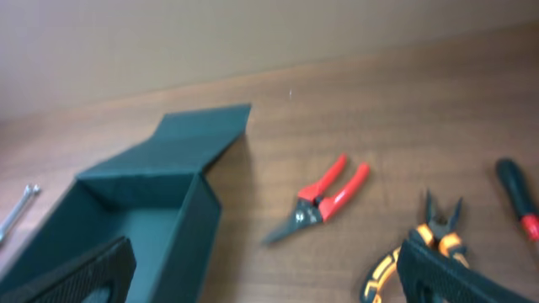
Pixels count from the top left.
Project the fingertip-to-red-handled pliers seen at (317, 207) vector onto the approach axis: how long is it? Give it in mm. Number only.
206
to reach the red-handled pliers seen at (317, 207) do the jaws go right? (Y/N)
Y
